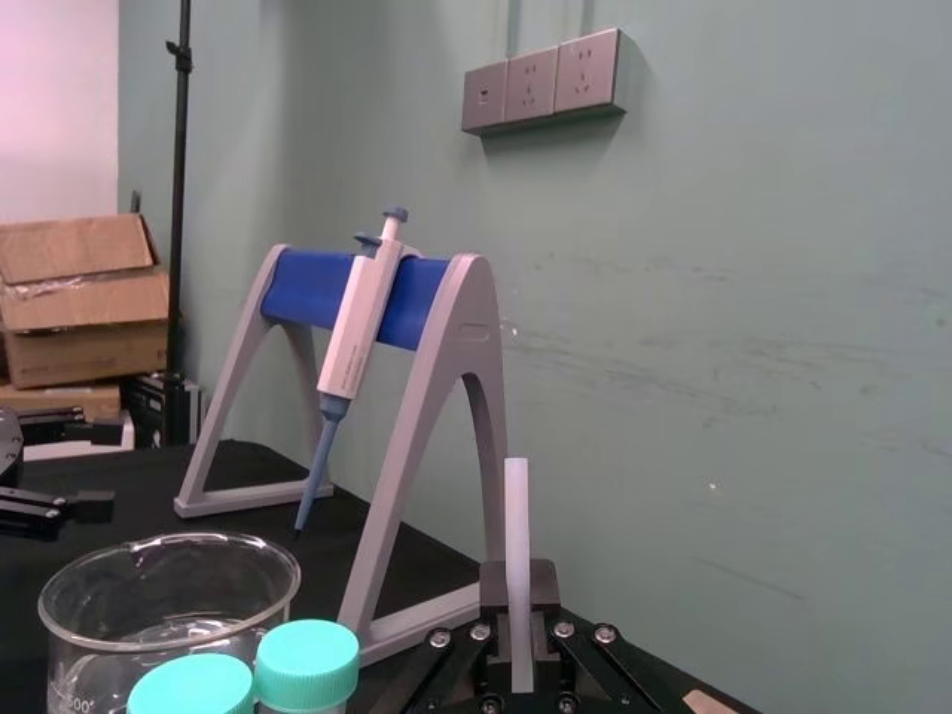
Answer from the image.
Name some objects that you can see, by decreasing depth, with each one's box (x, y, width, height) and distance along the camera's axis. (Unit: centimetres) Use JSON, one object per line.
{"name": "cardboard box", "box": [0, 384, 120, 37], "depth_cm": 158.7}
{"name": "cardboard box", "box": [0, 214, 168, 174], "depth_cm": 158.5}
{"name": "wall power socket", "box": [504, 46, 55, 77], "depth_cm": 78.0}
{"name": "wall power socket", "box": [555, 28, 79, 85], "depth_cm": 70.9}
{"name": "pipette", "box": [295, 207, 124, 330], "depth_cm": 42.1}
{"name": "pipette stand", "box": [176, 245, 331, 420], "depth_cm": 38.7}
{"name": "glass beaker", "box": [39, 533, 261, 181], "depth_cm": 24.7}

